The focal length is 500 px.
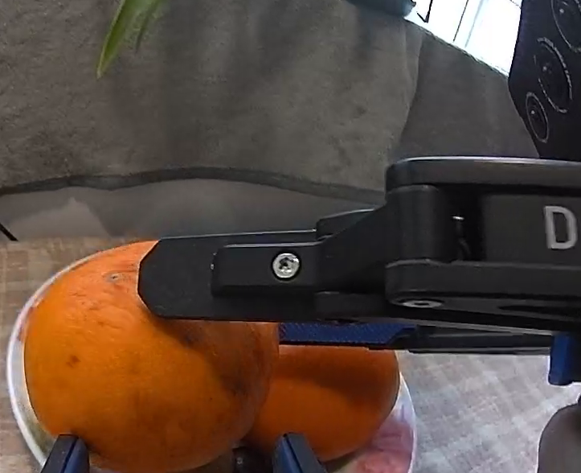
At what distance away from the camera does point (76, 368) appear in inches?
4.12

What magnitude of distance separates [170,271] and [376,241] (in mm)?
52

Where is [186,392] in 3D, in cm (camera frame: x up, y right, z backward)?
(-3.6, -2.3, -10.8)

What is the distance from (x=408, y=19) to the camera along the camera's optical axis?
14.15 inches

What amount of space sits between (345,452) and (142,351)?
108mm

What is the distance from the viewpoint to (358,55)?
342mm

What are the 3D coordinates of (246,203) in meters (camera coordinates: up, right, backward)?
(0.025, -0.033, -0.378)

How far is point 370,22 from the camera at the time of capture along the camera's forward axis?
33.8 centimetres

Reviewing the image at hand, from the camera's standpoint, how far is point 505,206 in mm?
62

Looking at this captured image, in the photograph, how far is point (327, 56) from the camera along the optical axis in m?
0.334

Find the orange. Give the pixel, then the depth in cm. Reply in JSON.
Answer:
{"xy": [128, 379], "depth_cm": 10.4}

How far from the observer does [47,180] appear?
0.955 feet

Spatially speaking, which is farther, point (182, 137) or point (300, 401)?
point (182, 137)

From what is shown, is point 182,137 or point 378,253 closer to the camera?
point 378,253

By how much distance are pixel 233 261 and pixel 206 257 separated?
0.011m

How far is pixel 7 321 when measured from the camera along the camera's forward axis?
0.215 meters

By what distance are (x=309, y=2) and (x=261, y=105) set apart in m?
0.082

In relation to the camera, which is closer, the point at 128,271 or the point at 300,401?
the point at 128,271
